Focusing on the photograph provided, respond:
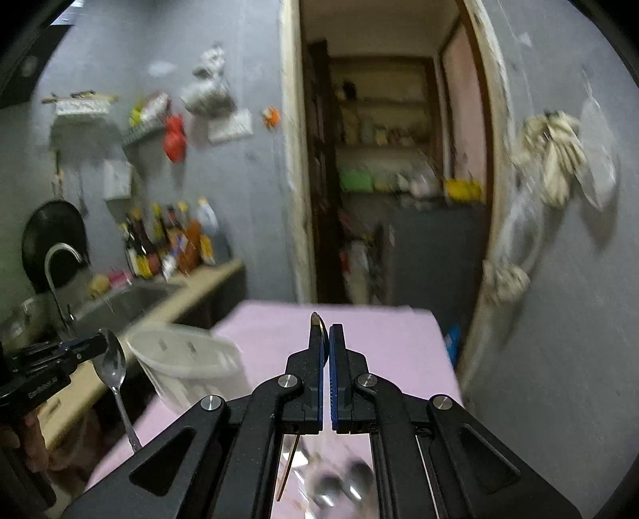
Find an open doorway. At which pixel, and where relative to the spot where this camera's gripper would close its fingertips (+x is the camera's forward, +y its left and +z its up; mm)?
[383, 159], offset (1735, -518, 957)

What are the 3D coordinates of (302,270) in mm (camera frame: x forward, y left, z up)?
(891, 66, -4)

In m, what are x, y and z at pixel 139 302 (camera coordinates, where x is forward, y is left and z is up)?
(0.755, 0.699, -0.126)

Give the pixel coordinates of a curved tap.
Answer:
[48, 268]

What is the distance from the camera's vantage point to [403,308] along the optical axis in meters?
1.260

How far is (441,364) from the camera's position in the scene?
377 millimetres

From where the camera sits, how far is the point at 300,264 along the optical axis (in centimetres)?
88.0

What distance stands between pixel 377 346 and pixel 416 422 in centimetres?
39.4

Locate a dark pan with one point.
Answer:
(54, 236)

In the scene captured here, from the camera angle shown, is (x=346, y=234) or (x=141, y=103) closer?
(x=141, y=103)

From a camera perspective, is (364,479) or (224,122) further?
(224,122)

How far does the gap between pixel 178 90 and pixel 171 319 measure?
0.903 meters

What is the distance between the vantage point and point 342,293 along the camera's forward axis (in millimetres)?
1885

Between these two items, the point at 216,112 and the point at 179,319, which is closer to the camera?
the point at 179,319

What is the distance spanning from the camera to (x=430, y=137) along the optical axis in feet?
5.453

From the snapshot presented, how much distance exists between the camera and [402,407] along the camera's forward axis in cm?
6.3

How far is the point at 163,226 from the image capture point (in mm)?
862

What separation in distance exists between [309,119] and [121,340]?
0.933 meters

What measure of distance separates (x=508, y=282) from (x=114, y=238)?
1.474 meters

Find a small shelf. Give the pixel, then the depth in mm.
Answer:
(146, 130), 663 mm

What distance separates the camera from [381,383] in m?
0.077
